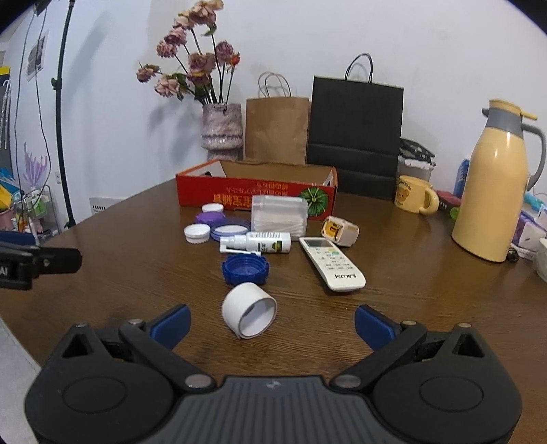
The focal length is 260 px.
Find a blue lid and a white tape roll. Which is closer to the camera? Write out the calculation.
Blue lid: at (238, 264), depth ≈ 30.9 cm
White tape roll: at (240, 309), depth ≈ 20.3 cm
Depths: 20.3 < 30.9
Closer to the camera: white tape roll
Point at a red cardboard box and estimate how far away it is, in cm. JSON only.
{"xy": [230, 184], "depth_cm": 48.1}
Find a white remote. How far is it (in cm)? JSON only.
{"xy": [341, 275], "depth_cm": 27.9}
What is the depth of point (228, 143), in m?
0.725
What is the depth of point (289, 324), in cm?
24.1
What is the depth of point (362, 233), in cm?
44.5
